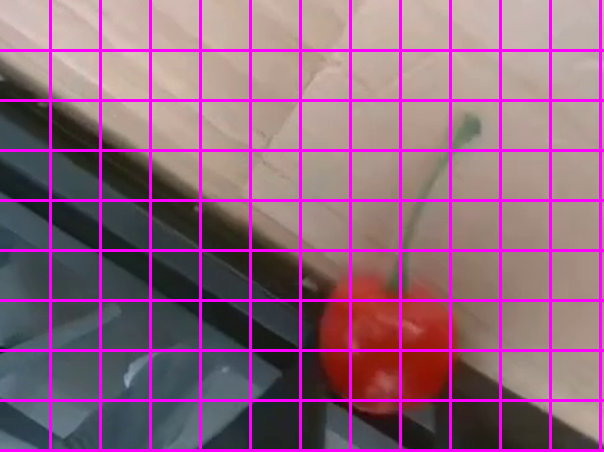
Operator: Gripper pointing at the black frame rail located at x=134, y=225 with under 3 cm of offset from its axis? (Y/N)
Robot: N
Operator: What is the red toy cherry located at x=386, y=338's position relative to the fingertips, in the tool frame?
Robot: Left by 0.2 cm, up by 1.4 cm, back by 1.1 cm
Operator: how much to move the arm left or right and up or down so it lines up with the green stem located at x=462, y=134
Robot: Right by 1.3 cm, up by 4.8 cm
